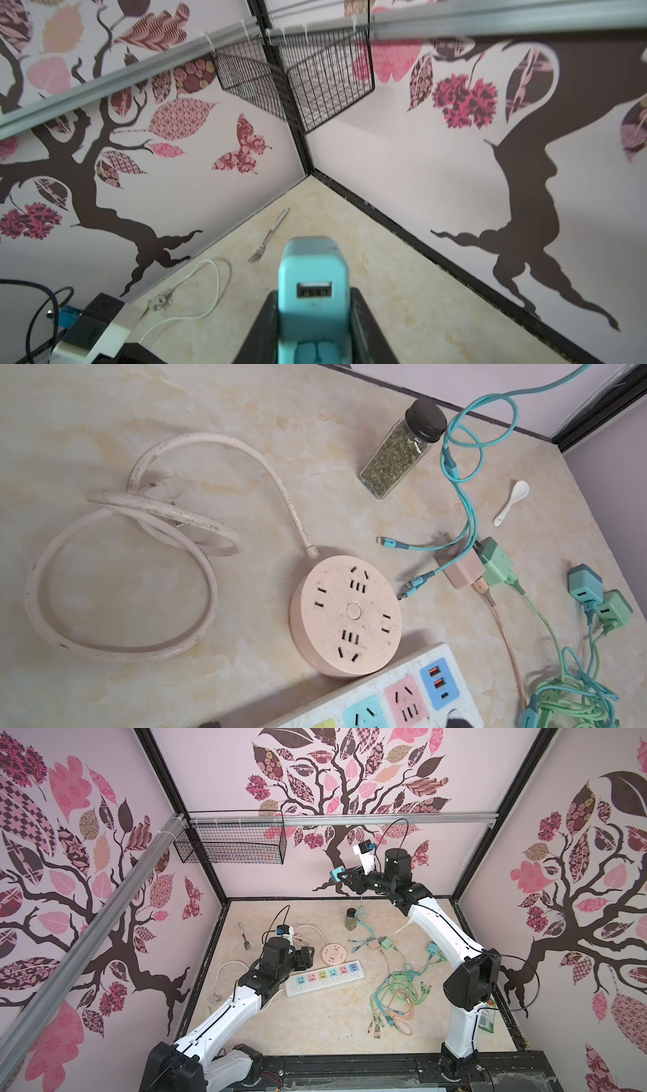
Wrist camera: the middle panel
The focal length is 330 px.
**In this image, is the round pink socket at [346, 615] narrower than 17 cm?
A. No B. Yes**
B.

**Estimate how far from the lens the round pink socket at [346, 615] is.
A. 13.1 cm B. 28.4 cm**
B.

